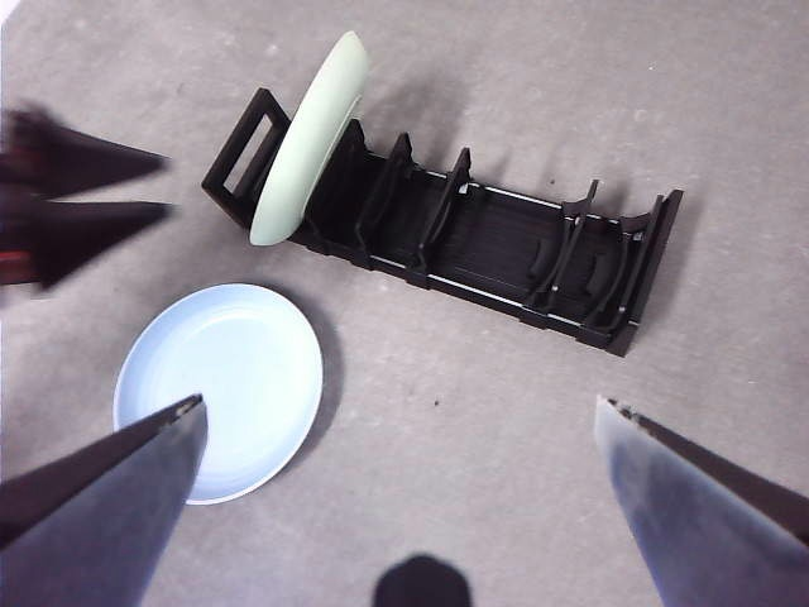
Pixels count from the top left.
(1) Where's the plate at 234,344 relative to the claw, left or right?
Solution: left
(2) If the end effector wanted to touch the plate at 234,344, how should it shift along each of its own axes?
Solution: 17.2 centimetres to the left, 16.4 centimetres down, 38.1 centimetres forward
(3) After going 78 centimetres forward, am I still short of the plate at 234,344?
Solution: No
